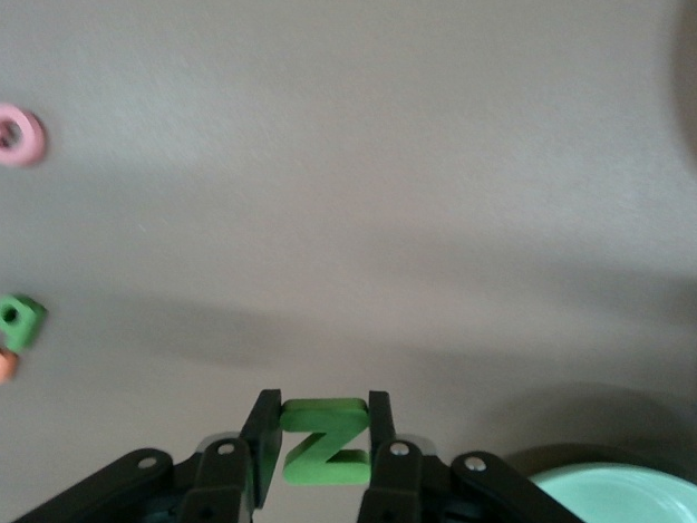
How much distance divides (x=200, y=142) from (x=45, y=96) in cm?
9.3

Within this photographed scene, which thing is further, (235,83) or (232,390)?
(232,390)

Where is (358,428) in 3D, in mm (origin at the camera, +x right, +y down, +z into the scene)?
(4, 59, 152)

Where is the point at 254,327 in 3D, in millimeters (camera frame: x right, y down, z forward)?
(-58, 41, 269)

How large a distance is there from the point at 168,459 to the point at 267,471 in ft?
0.113

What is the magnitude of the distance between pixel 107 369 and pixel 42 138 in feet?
0.477

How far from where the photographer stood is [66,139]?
0.253 metres

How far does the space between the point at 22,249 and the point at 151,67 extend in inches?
5.39

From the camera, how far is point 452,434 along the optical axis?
278 millimetres

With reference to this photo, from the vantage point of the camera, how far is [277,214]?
0.842 ft

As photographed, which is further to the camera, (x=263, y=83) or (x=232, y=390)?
(x=232, y=390)

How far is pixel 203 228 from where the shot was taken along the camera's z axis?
0.259 meters

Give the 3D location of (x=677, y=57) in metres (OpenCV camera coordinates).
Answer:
(0.181, -0.112, 0.237)

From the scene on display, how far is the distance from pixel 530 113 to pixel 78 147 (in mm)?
262

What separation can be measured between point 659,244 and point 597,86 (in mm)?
100

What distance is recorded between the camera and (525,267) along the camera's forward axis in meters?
0.258

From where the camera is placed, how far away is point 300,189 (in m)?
0.254

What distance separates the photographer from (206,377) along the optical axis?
0.903 feet

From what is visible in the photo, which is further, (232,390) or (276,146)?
(232,390)

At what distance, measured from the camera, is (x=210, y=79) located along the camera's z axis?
245 mm

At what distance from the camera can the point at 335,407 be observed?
150mm
